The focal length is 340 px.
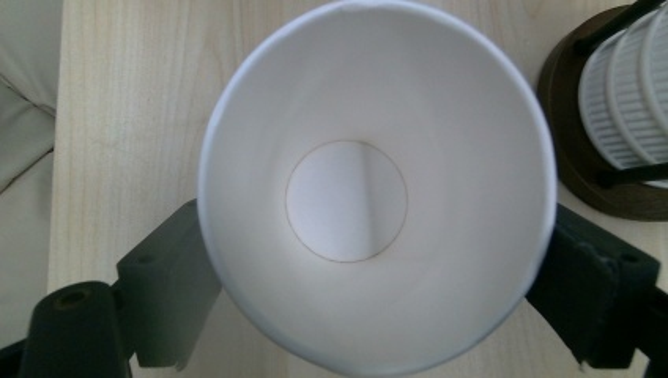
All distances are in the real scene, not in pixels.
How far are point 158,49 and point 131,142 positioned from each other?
1.85 inches

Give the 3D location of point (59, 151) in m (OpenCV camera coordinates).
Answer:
(-0.127, -0.017, 0.158)

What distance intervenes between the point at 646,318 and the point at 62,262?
0.20m

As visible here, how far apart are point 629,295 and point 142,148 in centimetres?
17.8

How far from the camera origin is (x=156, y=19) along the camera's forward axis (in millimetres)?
166

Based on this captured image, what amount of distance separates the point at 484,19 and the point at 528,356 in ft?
0.55

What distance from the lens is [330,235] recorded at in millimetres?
156

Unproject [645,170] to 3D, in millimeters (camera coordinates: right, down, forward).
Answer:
(122, -7, 133)

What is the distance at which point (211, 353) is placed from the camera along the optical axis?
0.15 m

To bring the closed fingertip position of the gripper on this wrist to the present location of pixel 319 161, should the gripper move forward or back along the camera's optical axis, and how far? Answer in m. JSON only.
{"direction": "forward", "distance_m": 0.048}

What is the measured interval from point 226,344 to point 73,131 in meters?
0.12

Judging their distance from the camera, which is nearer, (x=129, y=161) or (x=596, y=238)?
(x=596, y=238)

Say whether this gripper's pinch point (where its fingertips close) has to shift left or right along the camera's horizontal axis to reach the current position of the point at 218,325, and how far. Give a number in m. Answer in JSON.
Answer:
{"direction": "left", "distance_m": 0.062}

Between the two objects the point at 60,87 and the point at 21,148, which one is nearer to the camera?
the point at 60,87

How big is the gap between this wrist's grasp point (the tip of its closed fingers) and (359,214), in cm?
4.6

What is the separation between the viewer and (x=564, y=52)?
6.43 inches

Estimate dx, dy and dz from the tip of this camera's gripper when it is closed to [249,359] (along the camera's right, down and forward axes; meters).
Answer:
(-0.047, 0.072, 0.044)

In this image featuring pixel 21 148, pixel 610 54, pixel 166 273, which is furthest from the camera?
pixel 21 148

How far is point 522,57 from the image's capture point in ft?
0.57

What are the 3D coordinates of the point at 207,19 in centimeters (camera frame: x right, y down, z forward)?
(-6.2, -8.3, 16.7)

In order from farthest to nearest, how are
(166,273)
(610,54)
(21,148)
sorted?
(21,148), (610,54), (166,273)

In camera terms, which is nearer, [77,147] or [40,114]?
[77,147]

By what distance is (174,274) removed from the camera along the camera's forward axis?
0.216 feet

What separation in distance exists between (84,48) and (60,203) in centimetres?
7.5

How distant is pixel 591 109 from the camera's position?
0.15m

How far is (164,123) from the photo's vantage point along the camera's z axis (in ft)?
0.53

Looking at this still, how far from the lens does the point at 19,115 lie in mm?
238
